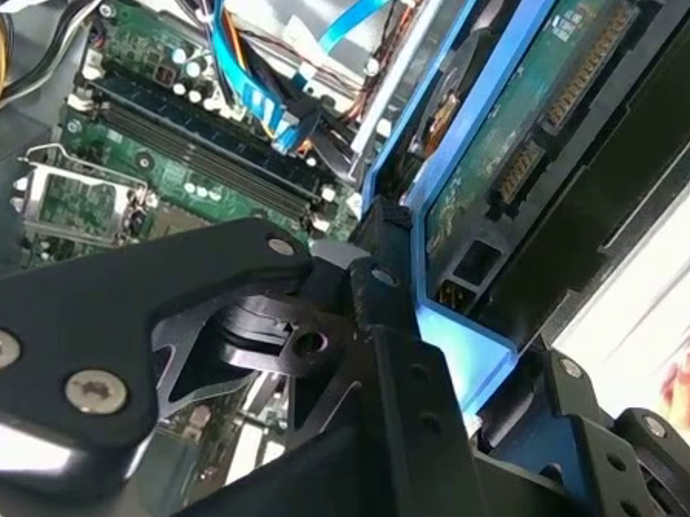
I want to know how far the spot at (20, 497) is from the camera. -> I'd estimate 6.3 cm.
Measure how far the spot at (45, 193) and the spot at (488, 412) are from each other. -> Just about 34.8 cm.
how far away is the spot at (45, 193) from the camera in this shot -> 39.2 cm.
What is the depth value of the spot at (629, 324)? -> About 42.6 cm.
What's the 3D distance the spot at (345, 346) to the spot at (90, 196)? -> I'd say 33.7 cm.
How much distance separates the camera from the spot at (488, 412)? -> Around 12.4 cm.
